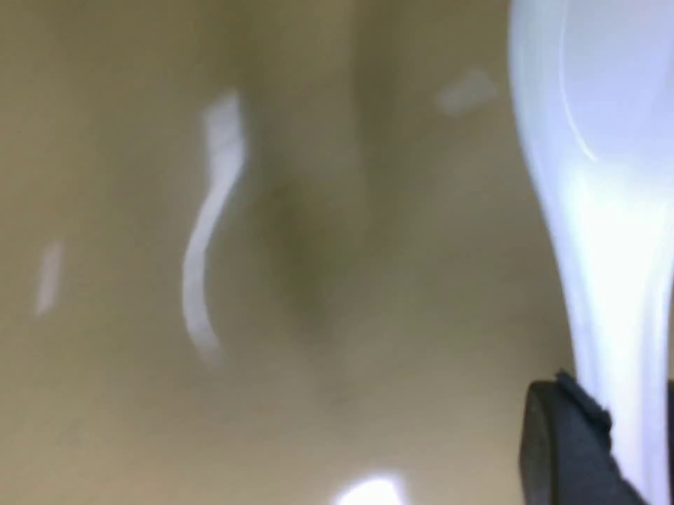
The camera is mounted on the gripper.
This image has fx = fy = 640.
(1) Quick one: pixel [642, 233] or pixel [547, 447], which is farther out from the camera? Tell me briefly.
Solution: Comparing pixel [642, 233] and pixel [547, 447], the more distant object is pixel [642, 233].
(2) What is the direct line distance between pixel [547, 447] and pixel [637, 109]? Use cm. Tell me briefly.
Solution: The 3D distance between pixel [547, 447] and pixel [637, 109] comes to 6.7 cm.
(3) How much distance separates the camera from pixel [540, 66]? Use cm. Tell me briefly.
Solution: Relative to the camera, pixel [540, 66] sits at a depth of 12.1 cm.
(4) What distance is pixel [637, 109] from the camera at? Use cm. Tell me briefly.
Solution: From the viewpoint of this photo, pixel [637, 109] is 11.8 cm away.
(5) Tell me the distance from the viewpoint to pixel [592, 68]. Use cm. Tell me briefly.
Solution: Pixel [592, 68] lies at roughly 11.8 cm from the camera.
